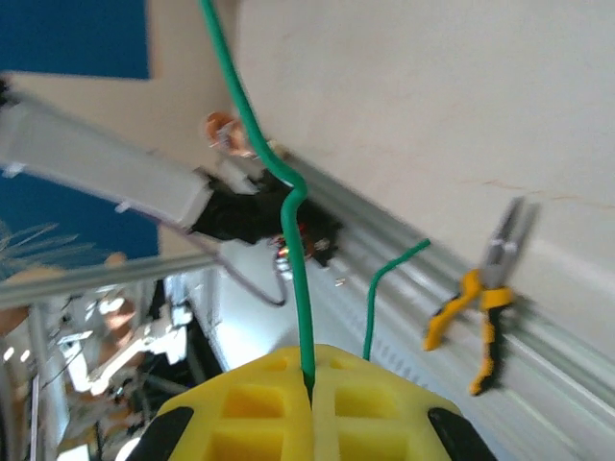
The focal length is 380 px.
What depth would a depth sensor at the camera report for the spot at (474, 114)?
1: 55.6 cm 2: 28.0 cm
=> 2
Estimate depth: the spot at (334, 309).
1: 48.0 cm 2: 26.5 cm
=> 1
The spot at (418, 99) from the spot at (344, 247), distance?
1: 10.0 cm 2: 2.9 cm 3: 5.4 cm 4: 18.8 cm
=> 4
I'm trying to figure out how much farther back the spot at (130, 299) is than the spot at (344, 247). Any idea?
1: 69.2 cm 2: 49.3 cm 3: 97.3 cm
=> 3
what's the real distance the spot at (130, 299) to the spot at (405, 166)
1: 135.0 cm 2: 94.1 cm
=> 1
Along the viewing direction, how far away is the spot at (504, 357)?
1: 15.2 cm 2: 28.4 cm
=> 2
